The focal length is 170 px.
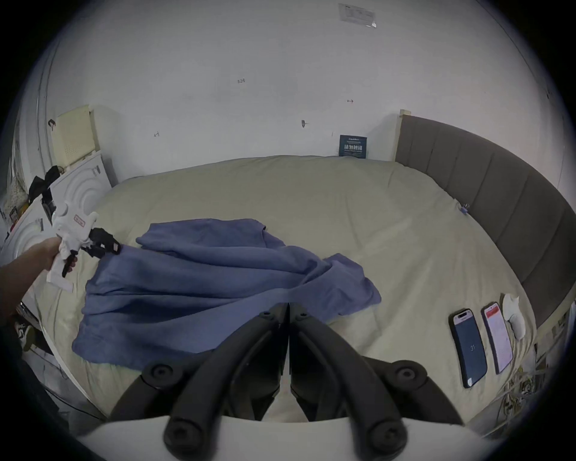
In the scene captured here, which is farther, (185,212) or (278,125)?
(278,125)

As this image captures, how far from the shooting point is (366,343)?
0.186 meters

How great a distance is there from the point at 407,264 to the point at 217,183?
0.661m

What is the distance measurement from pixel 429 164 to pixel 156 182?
4.573 ft

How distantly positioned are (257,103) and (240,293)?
960 millimetres

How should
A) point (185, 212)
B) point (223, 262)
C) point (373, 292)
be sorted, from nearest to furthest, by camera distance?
point (373, 292)
point (223, 262)
point (185, 212)

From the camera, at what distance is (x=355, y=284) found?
235 millimetres

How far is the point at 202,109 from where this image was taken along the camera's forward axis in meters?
0.755

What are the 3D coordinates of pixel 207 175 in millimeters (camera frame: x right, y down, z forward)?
(-376, -260, 717)

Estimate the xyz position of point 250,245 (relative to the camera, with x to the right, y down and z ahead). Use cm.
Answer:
(-7.2, 2.9, 32.1)

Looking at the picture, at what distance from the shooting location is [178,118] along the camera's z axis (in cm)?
76.6

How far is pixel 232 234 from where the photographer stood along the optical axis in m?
0.342

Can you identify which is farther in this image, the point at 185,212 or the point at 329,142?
the point at 329,142

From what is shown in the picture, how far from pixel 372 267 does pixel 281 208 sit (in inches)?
10.40

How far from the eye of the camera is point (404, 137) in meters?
0.721

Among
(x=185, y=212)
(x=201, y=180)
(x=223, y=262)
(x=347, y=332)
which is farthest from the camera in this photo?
(x=201, y=180)

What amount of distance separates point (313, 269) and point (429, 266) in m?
0.247

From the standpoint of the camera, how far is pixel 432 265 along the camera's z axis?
265mm

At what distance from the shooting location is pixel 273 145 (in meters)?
0.920

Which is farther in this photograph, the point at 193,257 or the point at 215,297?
the point at 193,257

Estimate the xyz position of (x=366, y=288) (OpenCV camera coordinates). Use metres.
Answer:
(0.119, 0.088, 0.234)

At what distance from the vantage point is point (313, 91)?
2.381 ft

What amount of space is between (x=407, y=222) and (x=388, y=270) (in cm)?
18.0
